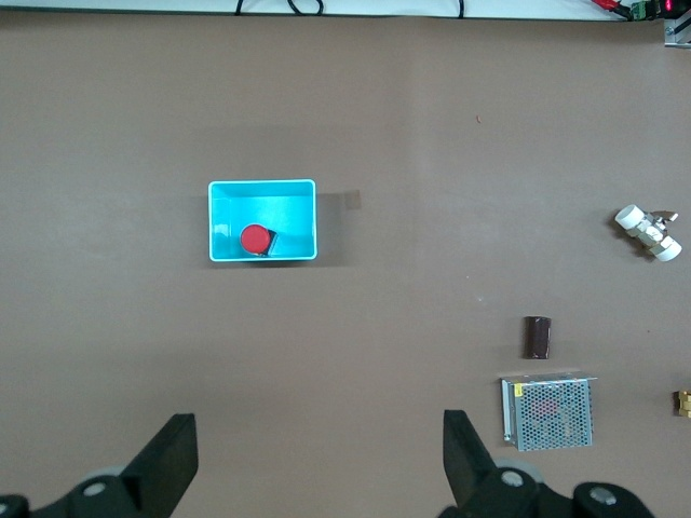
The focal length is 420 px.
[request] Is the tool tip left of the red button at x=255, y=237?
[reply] No
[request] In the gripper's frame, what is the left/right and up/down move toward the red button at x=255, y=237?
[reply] 0.113 meters left, 0.062 meters up
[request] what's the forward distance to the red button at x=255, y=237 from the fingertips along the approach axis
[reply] 0.394 meters
